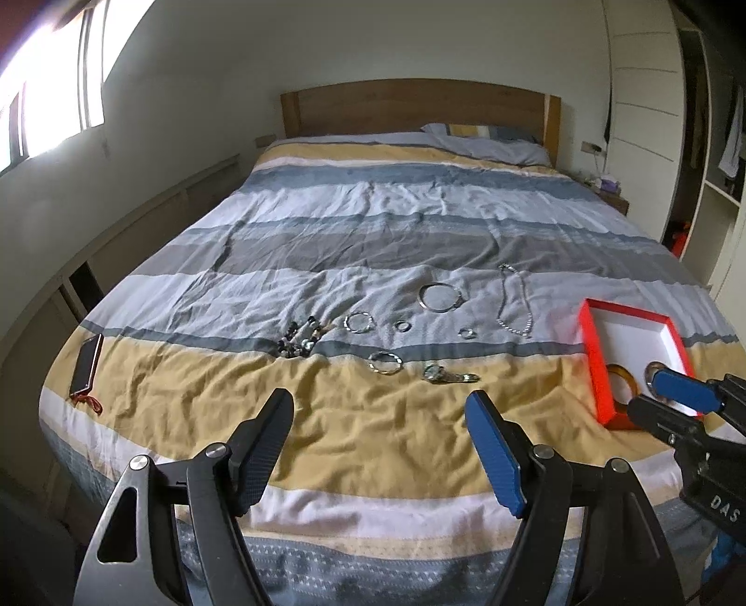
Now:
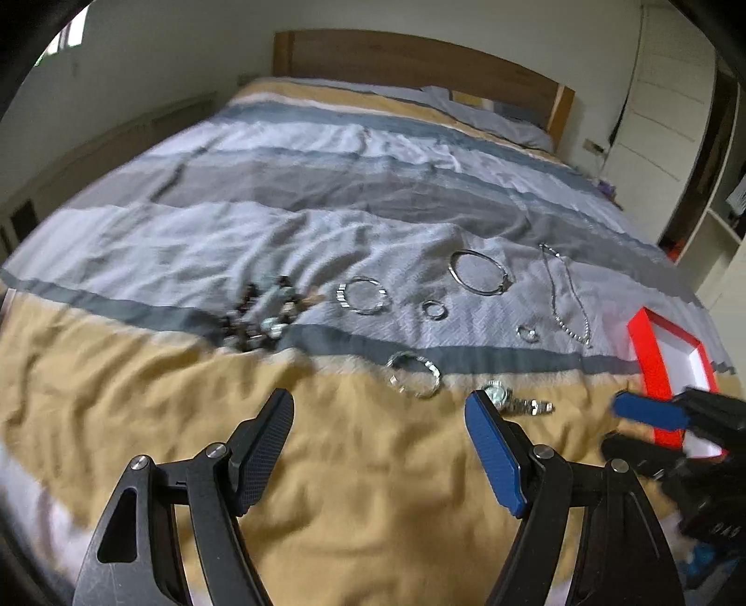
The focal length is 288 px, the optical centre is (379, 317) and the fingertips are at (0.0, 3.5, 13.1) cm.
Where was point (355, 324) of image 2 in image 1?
[353, 338]
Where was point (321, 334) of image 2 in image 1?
[333, 345]
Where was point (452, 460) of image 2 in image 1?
[397, 403]
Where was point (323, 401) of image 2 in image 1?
[333, 377]
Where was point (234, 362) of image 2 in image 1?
[285, 362]
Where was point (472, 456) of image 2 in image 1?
[411, 400]
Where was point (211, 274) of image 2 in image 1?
[268, 318]
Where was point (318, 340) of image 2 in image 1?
[331, 349]
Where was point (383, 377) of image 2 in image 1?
[365, 365]
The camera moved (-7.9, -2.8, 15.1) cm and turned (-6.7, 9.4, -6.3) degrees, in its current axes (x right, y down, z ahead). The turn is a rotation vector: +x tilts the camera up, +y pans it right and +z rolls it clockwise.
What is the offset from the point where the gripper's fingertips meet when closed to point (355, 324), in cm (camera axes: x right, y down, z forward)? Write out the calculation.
Match in image 1: (353, 338)
Lens distortion: small
With the camera's turn undone = (353, 338) rotated by (6.7, -9.4, 6.3) degrees = (304, 299)
Shift in x = 304 − 355 = -51 px
Pixels from centre = 304 − 379 = -75 px
Depth = (focal length × move right − pixels from centre × move ahead) ÷ shift = (288 × (-7.9) − (-75) × 15.1) ÷ (-51) = (-2275.2 − (-1132.5)) ÷ (-51) = -1142.7 ÷ (-51) = 22.4 cm
Right of the camera = (x − centre x) × depth ÷ focal length = (355 − 379) × 22.4 ÷ 288 = -1.9 cm
Down from the camera = (y − centre y) × depth ÷ focal length = (324 − 317) × 22.4 ÷ 288 = 0.5 cm
From the fingertips = (right, down, depth) − fingertips = (-1.9, 0.5, 22.4) − (0.0, 3.5, 13.1) = (-1.9, -3.0, 9.3) cm
Between the fingers? no
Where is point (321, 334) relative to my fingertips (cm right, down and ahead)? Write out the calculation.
Match in image 1: (333, 345)
Lens distortion: small
With the camera's turn undone = (333, 345) rotated by (6.7, -9.4, 6.3) degrees = (282, 304)
Shift in x = 282 − 321 = -39 px
Pixels from centre = 282 − 379 = -97 px
Depth = (focal length × move right − pixels from centre × move ahead) ÷ shift = (288 × (-7.9) − (-97) × 15.1) ÷ (-39) = (-2275.2 − (-1464.7)) ÷ (-39) = -810.5 ÷ (-39) = 20.8 cm
Right of the camera = (x − centre x) × depth ÷ focal length = (321 − 379) × 20.8 ÷ 288 = -4.2 cm
Down from the camera = (y − centre y) × depth ÷ focal length = (334 − 317) × 20.8 ÷ 288 = 1.2 cm
From the fingertips = (right, down, depth) − fingertips = (-4.2, 1.2, 20.8) − (0.0, 3.5, 13.1) = (-4.2, -2.3, 7.7) cm
Between the fingers? no
